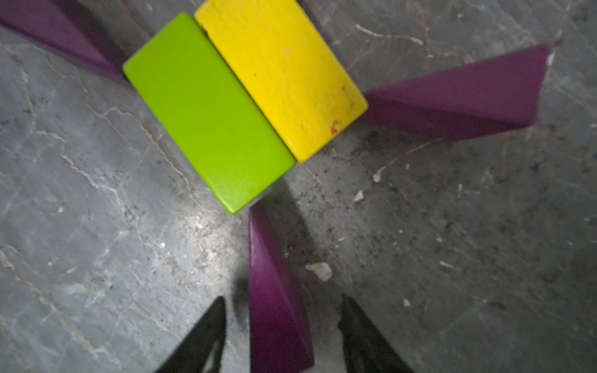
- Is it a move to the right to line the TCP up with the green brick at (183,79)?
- no
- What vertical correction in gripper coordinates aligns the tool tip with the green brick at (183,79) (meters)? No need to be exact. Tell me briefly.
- Go 0.09 m up.
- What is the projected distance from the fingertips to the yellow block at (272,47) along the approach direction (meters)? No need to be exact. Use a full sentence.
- The axial distance from the jaws to the yellow block at (272,47) is 0.02 m.
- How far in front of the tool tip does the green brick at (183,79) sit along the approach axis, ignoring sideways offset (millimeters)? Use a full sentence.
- The green brick at (183,79) lies ahead of the gripper tips, along the gripper axis, by 14 mm.
